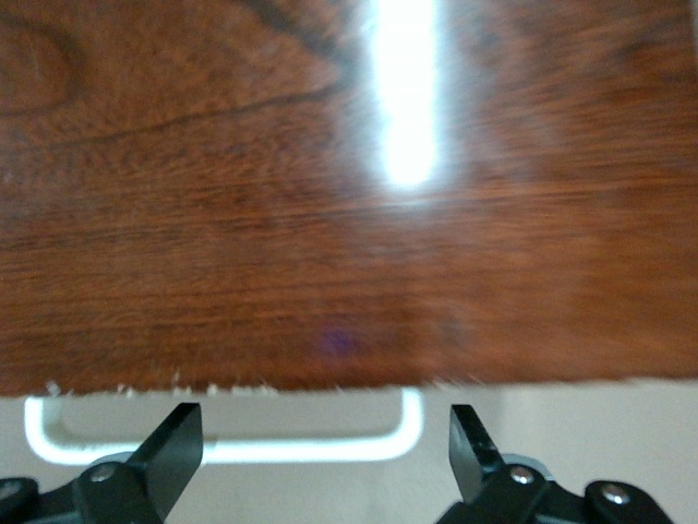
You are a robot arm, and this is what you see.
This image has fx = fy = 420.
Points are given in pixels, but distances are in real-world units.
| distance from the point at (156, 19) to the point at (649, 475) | 16.2 in |
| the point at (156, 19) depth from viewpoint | 5.4 in |
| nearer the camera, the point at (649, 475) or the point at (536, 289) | The point at (536, 289) |
